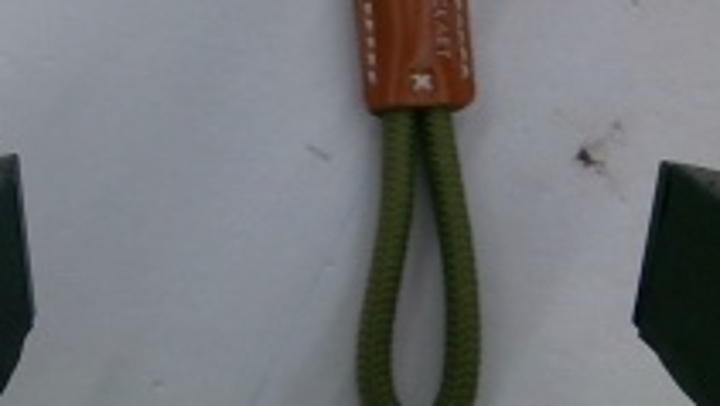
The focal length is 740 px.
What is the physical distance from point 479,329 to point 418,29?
0.202 feet

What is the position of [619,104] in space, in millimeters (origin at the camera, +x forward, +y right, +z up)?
(169, 56, 22)

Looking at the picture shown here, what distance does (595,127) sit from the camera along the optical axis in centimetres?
16.8

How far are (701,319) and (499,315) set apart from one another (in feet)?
0.221

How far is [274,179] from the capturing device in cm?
16.1

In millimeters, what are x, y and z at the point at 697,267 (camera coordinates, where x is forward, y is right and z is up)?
(96, 40, -8)

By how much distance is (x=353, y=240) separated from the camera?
0.528ft

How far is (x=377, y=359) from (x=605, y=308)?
0.163 feet

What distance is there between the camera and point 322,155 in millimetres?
163

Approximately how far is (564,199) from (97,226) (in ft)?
0.332

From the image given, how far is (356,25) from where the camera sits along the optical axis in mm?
157

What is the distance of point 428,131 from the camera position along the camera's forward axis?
0.509 feet

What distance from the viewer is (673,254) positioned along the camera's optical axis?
0.101m

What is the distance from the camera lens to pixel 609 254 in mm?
165

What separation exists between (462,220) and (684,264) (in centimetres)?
5.9

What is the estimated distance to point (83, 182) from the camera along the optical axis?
15.8 centimetres

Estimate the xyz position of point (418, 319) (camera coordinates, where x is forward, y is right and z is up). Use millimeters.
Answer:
(160, 11, -24)

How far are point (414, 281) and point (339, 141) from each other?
3.4 centimetres
